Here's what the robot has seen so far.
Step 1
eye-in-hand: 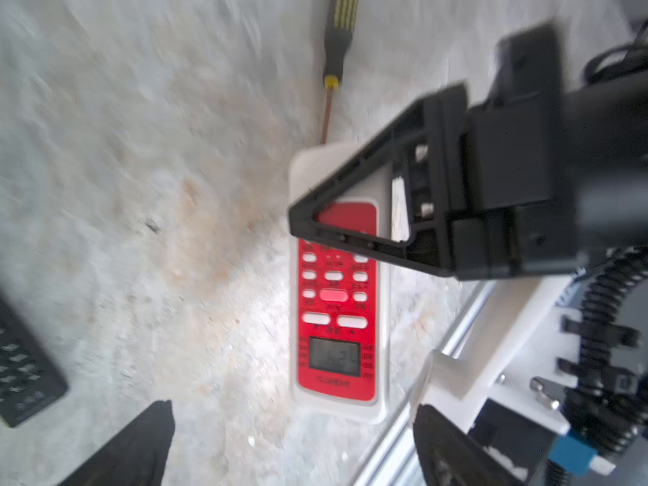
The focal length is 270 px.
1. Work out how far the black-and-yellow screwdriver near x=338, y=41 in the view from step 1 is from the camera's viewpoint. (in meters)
0.265 m
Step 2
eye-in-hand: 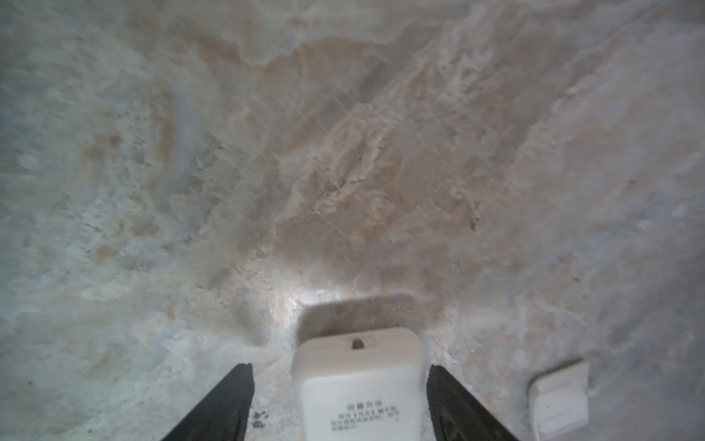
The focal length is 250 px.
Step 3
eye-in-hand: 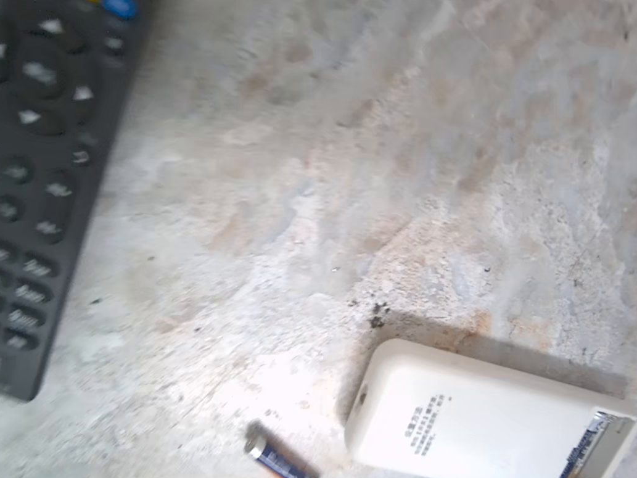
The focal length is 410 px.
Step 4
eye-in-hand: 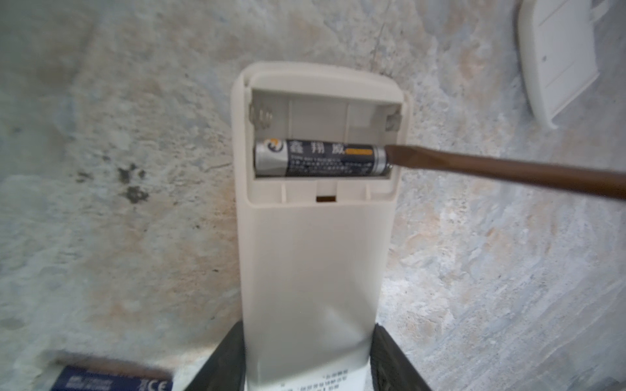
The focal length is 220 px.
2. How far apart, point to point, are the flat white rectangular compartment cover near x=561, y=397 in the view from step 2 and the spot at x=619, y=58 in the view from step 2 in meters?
0.151 m
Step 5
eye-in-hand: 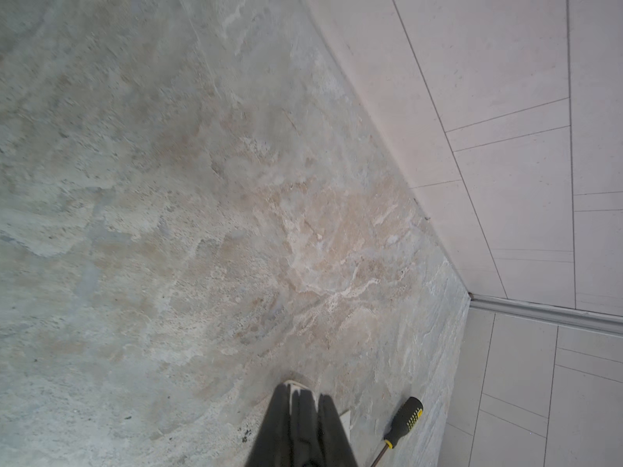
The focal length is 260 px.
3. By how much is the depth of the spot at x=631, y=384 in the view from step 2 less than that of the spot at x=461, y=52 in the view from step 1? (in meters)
0.206 m
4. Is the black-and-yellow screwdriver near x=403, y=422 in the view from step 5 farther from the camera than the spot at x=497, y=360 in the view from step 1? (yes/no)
Yes
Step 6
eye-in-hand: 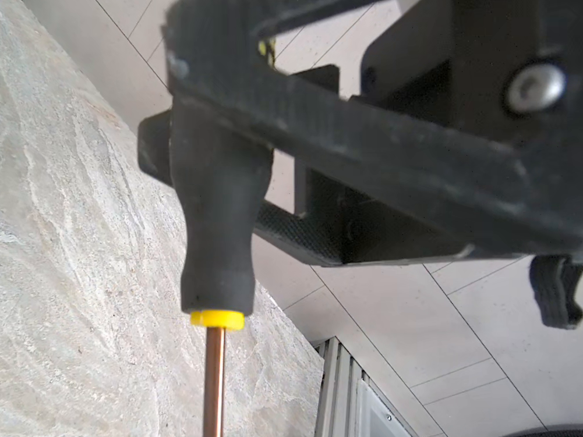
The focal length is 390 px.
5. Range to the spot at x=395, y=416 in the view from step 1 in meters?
0.323 m
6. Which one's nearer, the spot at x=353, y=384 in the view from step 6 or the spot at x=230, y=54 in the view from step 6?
The spot at x=230, y=54 in the view from step 6
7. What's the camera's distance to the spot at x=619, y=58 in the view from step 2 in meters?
0.081 m
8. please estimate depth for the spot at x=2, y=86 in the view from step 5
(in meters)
0.136 m
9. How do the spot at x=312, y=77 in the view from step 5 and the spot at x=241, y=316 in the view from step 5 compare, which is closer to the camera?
The spot at x=241, y=316 in the view from step 5
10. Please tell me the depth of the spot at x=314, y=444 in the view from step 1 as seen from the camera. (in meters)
0.287 m
